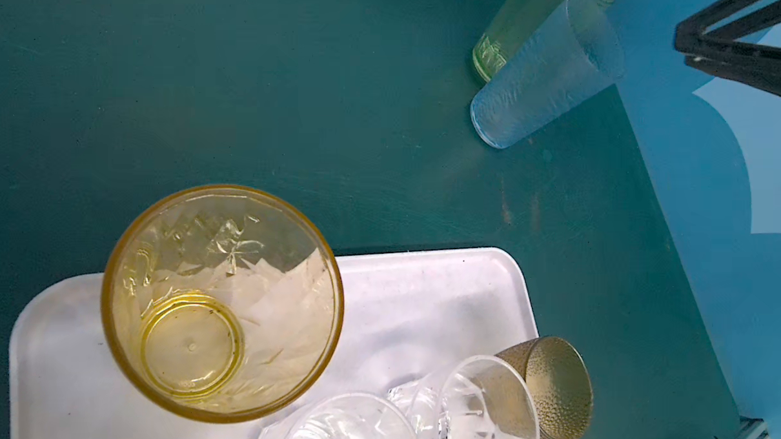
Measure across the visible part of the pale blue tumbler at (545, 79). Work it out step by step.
Real span ≈ 7.1 cm
Opposite edges: (520, 48), (570, 109)
Span in the image = √((570 − 520)² + (109 − 48)²) = 79 px
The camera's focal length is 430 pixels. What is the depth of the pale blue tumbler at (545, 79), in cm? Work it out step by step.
Distance from the camera = focal length × real span ÷ span in the image = 430 × 7.1 ÷ 79 = 38.6 cm
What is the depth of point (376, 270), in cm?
35.1
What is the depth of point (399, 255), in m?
0.363
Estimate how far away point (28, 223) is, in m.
0.241
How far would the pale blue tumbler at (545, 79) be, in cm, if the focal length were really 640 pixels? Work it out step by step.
Distance from the camera = focal length × real span ÷ span in the image = 640 × 7.1 ÷ 79 = 57.5 cm
